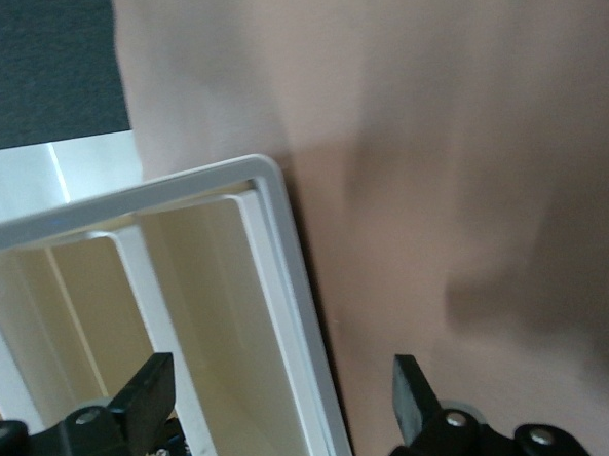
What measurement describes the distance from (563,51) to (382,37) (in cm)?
6.6

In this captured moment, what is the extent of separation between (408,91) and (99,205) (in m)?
0.142

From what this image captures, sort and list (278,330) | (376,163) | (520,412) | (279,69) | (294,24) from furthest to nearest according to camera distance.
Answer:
(278,330)
(279,69)
(294,24)
(376,163)
(520,412)

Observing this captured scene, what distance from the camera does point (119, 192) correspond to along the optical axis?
0.185 m

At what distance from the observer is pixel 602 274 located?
0.106 m

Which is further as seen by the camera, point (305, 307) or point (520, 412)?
point (305, 307)

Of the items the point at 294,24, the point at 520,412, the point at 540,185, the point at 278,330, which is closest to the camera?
the point at 540,185

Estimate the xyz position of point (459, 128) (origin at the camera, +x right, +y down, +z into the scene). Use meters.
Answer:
(0.051, -0.033, 0.131)

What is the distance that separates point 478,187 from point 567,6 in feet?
0.178

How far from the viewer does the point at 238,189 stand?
0.738 feet

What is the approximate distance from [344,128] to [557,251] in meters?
0.101

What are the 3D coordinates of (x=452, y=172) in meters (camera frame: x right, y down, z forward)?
(0.052, -0.020, 0.139)

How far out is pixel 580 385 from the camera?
0.394 feet

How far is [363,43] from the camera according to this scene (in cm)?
15.7

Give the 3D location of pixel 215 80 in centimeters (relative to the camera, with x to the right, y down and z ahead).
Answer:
(-6.5, -10.8, 29.0)

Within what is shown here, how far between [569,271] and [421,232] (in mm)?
56

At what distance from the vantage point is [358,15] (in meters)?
0.155

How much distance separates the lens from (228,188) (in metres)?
0.221

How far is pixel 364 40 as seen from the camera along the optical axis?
15.6 cm

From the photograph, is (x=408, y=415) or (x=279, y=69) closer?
(x=408, y=415)

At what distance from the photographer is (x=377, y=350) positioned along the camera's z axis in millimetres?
210

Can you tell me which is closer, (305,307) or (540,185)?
(540,185)

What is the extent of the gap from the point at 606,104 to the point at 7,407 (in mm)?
244
